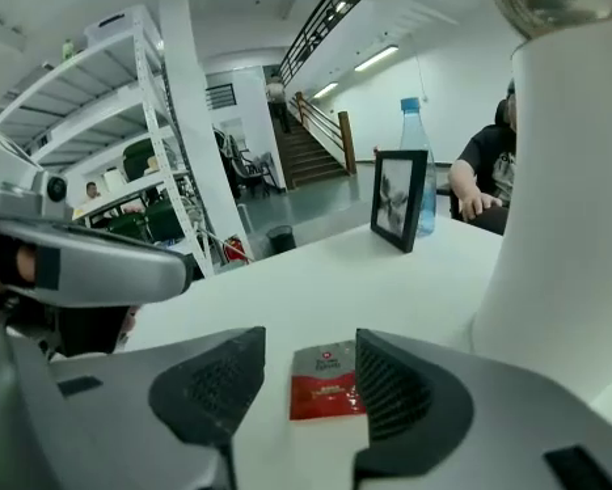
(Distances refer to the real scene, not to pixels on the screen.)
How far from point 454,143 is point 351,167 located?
1.952 metres

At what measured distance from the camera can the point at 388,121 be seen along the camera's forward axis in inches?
147.36

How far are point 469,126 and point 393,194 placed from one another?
3.574 m

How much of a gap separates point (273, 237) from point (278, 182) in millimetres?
2040

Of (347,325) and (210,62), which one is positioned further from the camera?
(210,62)

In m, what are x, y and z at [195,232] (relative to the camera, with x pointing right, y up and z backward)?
(-0.722, 0.077, -1.203)

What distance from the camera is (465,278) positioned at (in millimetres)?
208

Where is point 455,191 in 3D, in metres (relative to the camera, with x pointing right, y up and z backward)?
(0.552, 0.192, -0.609)

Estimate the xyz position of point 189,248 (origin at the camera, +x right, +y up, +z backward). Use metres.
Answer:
(-0.665, -0.023, -1.039)

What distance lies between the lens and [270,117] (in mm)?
3017

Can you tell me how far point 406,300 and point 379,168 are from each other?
0.767ft

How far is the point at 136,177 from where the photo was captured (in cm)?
92.9

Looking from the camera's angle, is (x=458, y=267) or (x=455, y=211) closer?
(x=458, y=267)

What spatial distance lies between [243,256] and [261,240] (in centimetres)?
33.7

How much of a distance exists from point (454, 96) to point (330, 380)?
157.99 inches

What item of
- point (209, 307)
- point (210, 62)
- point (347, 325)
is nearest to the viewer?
point (347, 325)

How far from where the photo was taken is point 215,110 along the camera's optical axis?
5356mm

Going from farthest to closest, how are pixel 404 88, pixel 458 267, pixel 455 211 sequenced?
1. pixel 404 88
2. pixel 455 211
3. pixel 458 267

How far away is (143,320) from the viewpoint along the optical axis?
10.30 inches

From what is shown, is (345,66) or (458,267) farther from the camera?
(345,66)

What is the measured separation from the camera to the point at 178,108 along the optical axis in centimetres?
106.2

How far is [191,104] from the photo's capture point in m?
1.092

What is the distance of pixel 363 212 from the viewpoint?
2065 millimetres
